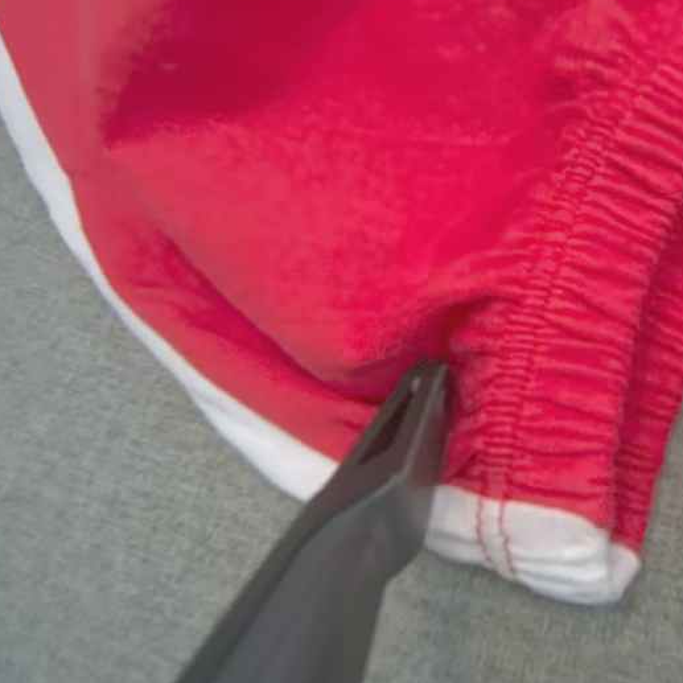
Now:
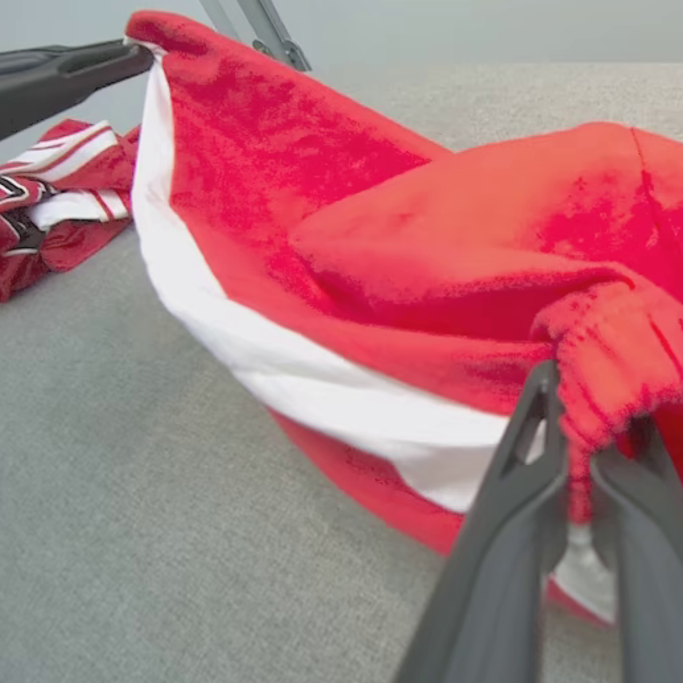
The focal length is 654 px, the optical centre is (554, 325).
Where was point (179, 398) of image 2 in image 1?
out of view
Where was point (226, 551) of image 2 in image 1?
out of view
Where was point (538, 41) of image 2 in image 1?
out of view
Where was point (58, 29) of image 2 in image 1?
out of view
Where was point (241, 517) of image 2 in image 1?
out of view
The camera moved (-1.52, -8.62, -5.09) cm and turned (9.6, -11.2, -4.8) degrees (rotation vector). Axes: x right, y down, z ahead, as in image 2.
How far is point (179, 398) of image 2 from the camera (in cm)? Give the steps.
In image 1: out of view, so can't triangulate
Depth ≈ 31.4 cm
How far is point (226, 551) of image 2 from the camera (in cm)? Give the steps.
In image 1: out of view, so can't triangulate
Depth ≈ 25.1 cm
